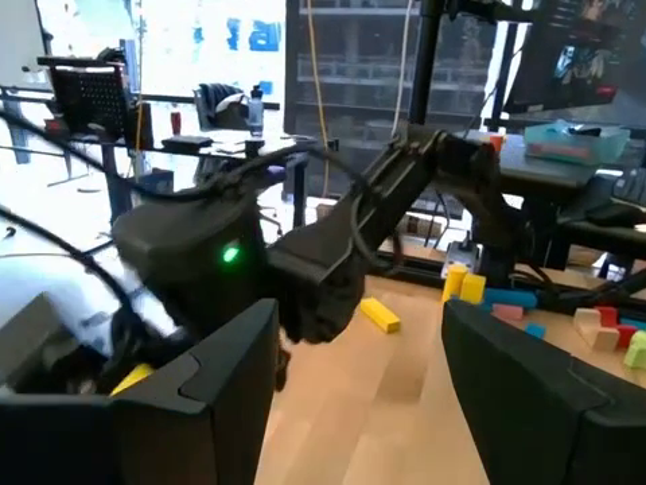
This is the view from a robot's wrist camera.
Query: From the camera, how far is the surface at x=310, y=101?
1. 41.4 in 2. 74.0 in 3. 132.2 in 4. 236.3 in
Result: 3
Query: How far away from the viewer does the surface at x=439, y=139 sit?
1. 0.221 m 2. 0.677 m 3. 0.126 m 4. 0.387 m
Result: 4
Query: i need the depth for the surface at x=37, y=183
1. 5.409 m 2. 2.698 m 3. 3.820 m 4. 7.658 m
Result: 3
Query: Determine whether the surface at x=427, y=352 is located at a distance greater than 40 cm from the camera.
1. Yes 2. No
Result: 1
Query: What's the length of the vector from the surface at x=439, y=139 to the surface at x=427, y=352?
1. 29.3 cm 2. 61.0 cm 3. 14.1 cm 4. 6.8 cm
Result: 1
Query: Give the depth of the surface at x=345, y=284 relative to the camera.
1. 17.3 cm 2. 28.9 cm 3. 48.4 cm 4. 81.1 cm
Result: 2
